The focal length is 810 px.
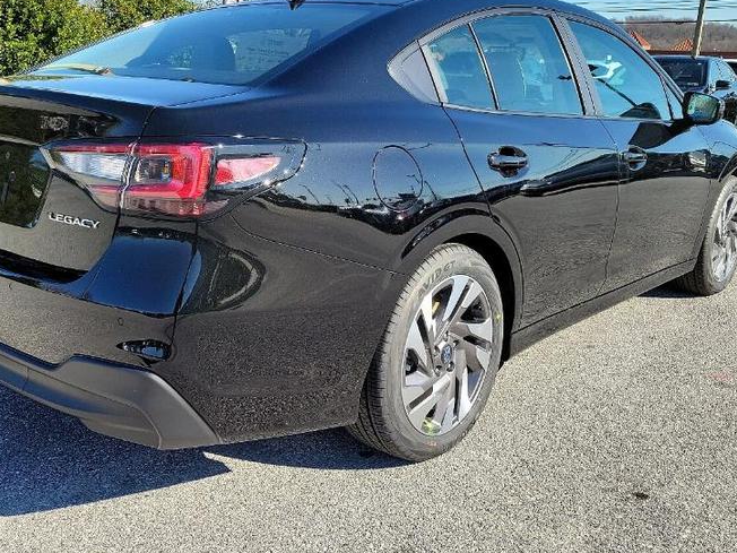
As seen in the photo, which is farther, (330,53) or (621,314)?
(621,314)

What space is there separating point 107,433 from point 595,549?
138cm

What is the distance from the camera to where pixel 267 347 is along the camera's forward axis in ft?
7.13

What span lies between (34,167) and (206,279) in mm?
603

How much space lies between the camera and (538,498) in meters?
2.60

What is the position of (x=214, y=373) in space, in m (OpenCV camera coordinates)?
(-0.40, 0.25, 2.10)

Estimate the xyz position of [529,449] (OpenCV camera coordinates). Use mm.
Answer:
(559, 601, 2910)

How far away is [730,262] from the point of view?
4.97 m

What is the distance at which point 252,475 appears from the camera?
2656 millimetres

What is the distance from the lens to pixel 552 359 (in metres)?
3.79

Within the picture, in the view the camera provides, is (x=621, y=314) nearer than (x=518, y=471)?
No

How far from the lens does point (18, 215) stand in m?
2.20

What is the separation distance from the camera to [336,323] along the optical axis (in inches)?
89.9

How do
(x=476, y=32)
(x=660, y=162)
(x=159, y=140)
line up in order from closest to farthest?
(x=159, y=140) < (x=476, y=32) < (x=660, y=162)

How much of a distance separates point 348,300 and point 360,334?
4.8 inches

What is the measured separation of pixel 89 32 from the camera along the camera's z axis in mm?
17576

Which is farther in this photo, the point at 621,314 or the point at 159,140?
the point at 621,314

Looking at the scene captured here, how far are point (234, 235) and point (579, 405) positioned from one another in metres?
1.83

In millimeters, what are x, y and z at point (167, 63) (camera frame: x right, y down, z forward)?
(-681, -721, 2690)

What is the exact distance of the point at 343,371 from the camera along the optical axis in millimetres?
2359

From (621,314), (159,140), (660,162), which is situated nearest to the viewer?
(159,140)

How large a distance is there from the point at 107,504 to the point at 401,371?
0.97 meters

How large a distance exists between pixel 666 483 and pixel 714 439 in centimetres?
45
